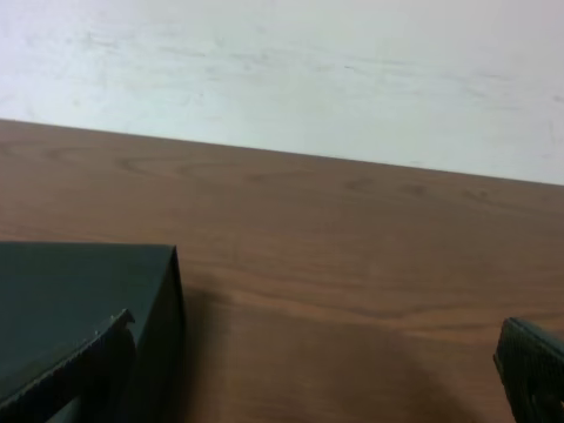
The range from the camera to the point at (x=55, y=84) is 64.7 centimetres.
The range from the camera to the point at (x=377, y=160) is 60.2 centimetres.
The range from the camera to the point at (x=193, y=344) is 29.9 centimetres.
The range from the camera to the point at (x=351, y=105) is 56.6 centimetres.
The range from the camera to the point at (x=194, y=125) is 63.4 centimetres.
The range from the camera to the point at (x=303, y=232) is 43.3 centimetres.
